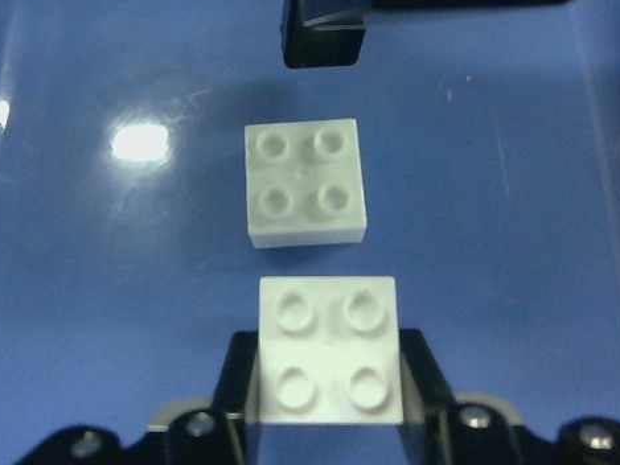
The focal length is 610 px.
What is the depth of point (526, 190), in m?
0.184
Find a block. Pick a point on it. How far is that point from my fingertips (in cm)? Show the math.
Where the fingertips would meet: pixel (324, 369), depth ≈ 16.0 cm
Block: pixel (327, 329), depth ≈ 14.2 cm
Ahead = object depth - fingertip depth = 14.2 - 16.0 = -1.8 cm
Right of the fingertips ≈ -0.1 cm
Down from the fingertips ≈ -1.6 cm
Distance = √(ahead² + right² + down²) = √((-1.8)² + (-0.1)² + (-1.6)²) = 2.4 cm
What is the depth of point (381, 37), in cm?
20.4
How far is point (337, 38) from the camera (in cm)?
16.6
